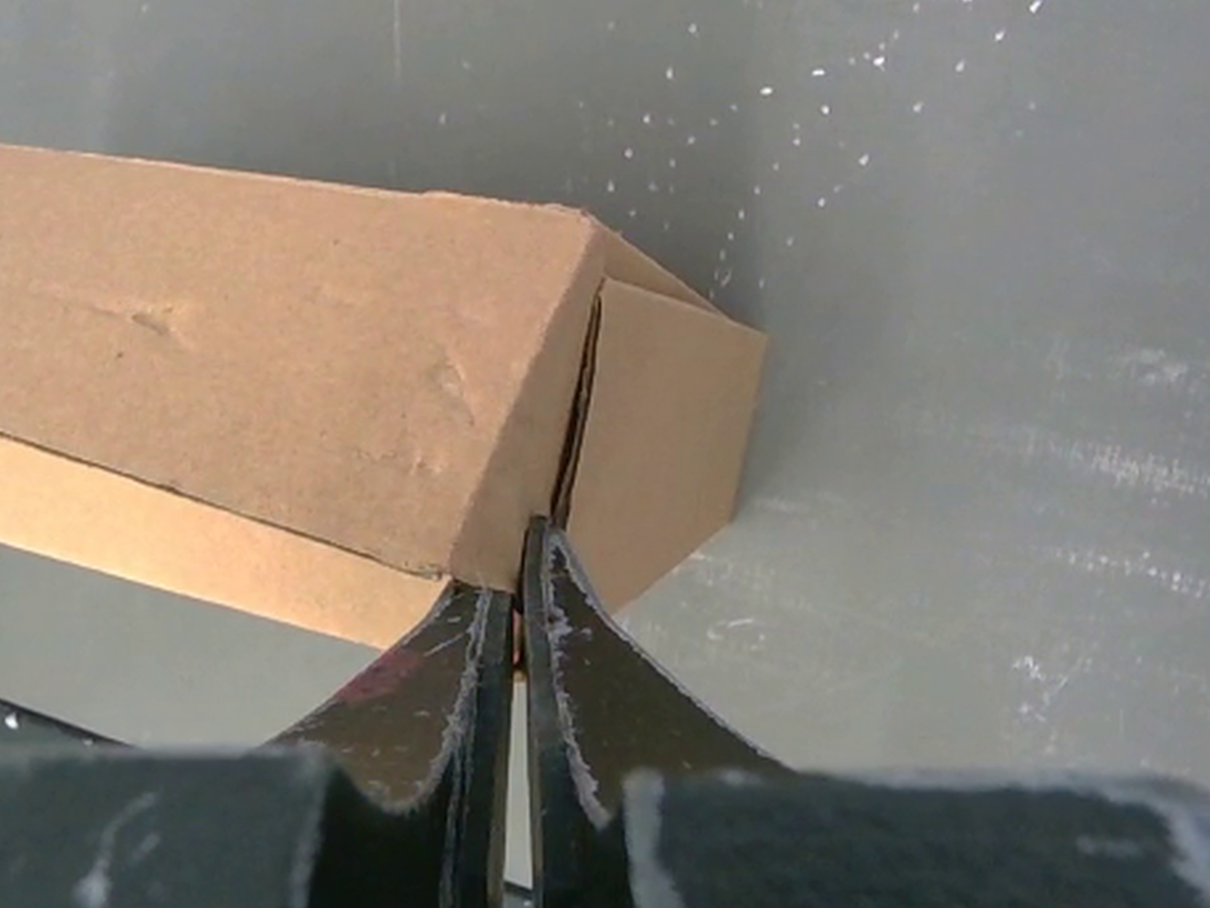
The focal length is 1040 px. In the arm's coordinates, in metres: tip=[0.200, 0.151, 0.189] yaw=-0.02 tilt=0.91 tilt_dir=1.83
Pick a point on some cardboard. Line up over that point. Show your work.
Cardboard: at (292, 401)
Spot straight below the gripper: (608, 515)
Error right in the picture ≈ -0.029 m
Error up in the picture ≈ 0.020 m
Picture right, in the arm's axes = (cos(yaw), sin(yaw)) = (cos(-0.02), sin(-0.02)) = (1.000, -0.020)
Picture up, in the arm's axes = (-sin(yaw), cos(yaw)) = (0.020, 1.000)
Move = error right * picture right + error up * picture up = -0.029 * (1.000, -0.020) + 0.020 * (0.020, 1.000) = (-0.029, 0.021) m
New position = tip + move = (0.200, 0.151) + (-0.029, 0.021) = (0.171, 0.172) m
Distance to move = sqrt((-0.029)^2 + 0.021^2) = 0.036 m
Lined up already (within 0.02 m)? 0.036 >= 0.02, so no
